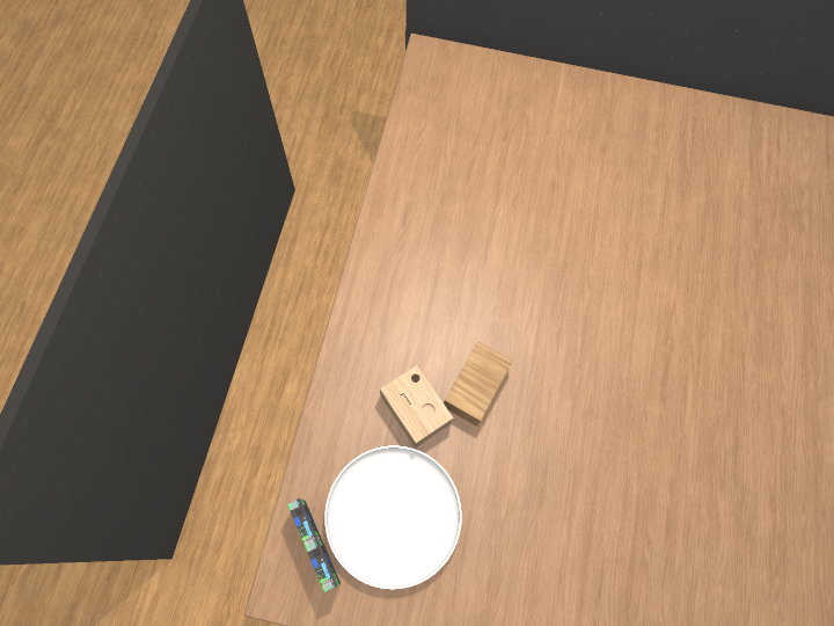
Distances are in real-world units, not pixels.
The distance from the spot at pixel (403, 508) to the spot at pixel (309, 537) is 142 millimeters.
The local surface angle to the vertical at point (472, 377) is 90 degrees.
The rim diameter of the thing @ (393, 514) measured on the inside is 186 millimeters.
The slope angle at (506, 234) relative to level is 0 degrees.
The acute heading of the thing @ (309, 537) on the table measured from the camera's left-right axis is 63 degrees.
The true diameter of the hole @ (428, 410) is 20 millimeters.
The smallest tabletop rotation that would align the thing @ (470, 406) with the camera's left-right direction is 60 degrees.
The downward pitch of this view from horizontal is 69 degrees.
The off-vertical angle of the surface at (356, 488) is 88 degrees.
